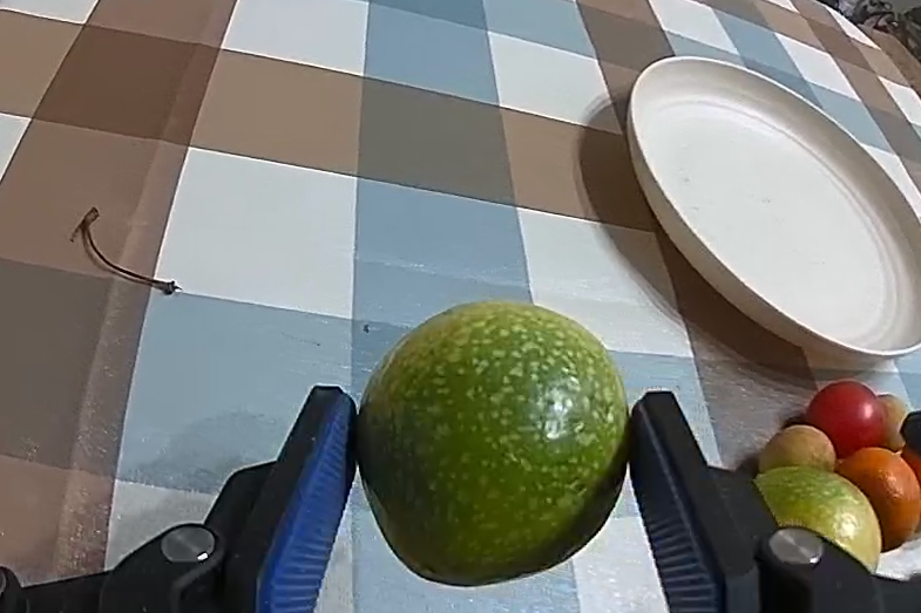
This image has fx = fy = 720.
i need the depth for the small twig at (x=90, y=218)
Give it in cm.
21.3 centimetres
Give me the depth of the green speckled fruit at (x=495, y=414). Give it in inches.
4.1 inches
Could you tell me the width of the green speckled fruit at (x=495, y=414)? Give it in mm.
43 millimetres
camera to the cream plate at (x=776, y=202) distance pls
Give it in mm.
361 millimetres
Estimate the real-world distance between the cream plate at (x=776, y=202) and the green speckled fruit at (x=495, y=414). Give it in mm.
298 millimetres
